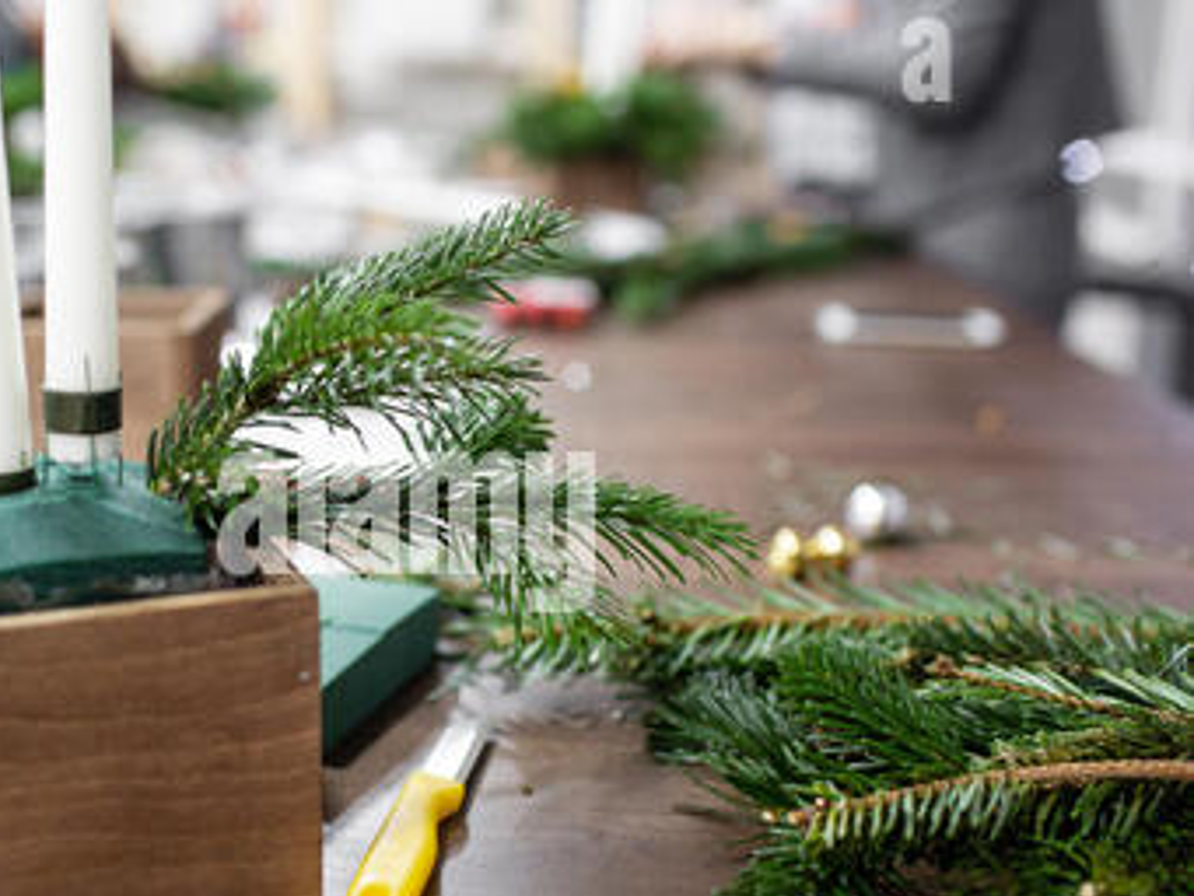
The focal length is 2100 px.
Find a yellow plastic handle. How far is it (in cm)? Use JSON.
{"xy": [397, 869], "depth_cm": 61.4}
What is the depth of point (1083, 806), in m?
0.611
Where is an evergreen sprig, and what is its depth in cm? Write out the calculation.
Location: (442, 421)
Edges: (232, 358), (744, 540)
Size in pixels = √((744 − 232)² + (540 − 358)²) = 543 px
Actual size ≈ 15.6 cm
Distance from the camera = focal length × actual size / size in pixels = 2100 × 15.6 / 543 = 60.3 cm
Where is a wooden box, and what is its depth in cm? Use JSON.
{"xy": [82, 764], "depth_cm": 56.3}
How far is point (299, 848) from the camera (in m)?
0.597
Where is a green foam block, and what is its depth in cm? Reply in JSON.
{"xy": [43, 544], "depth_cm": 56.6}
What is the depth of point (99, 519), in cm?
57.9
